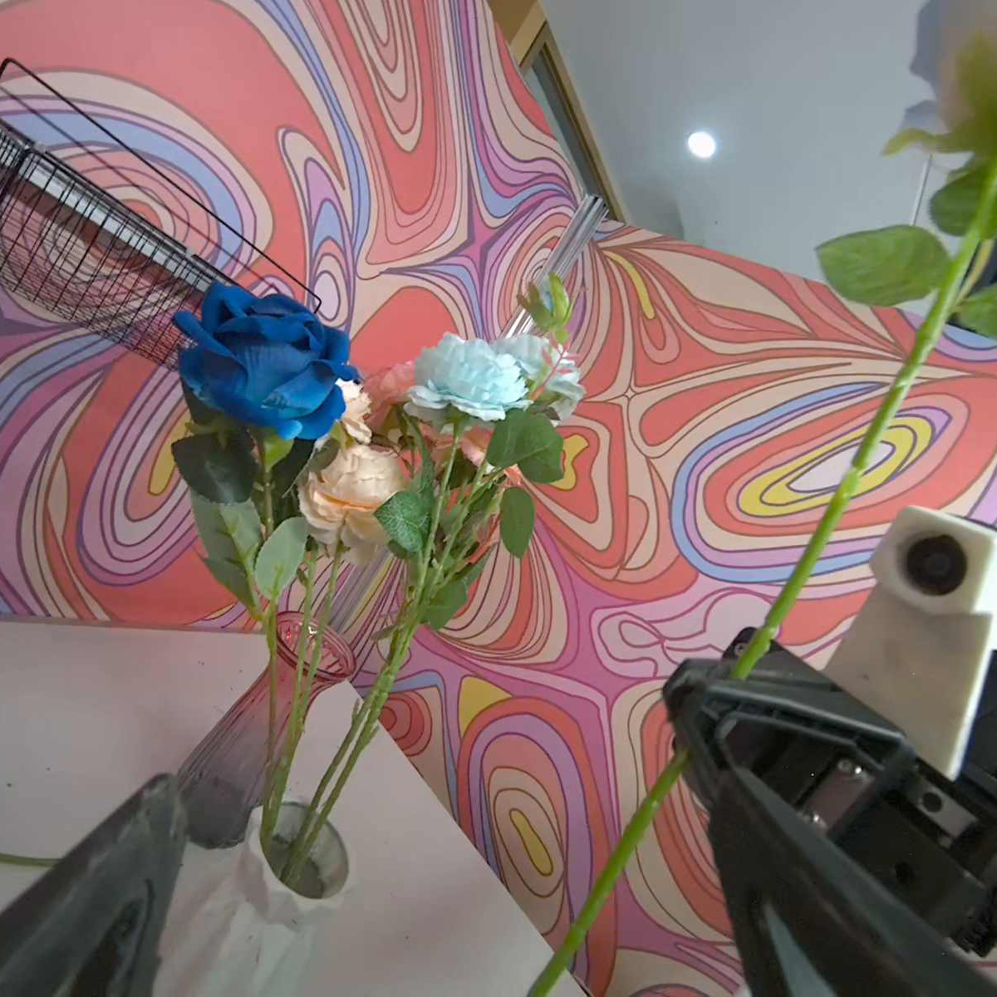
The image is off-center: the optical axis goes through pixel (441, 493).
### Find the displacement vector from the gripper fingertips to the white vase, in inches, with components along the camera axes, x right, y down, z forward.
[-4.3, 6.5, 7.9]

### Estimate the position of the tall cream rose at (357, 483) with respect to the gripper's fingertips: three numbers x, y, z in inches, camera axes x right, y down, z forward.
[-2.0, -2.1, 8.6]

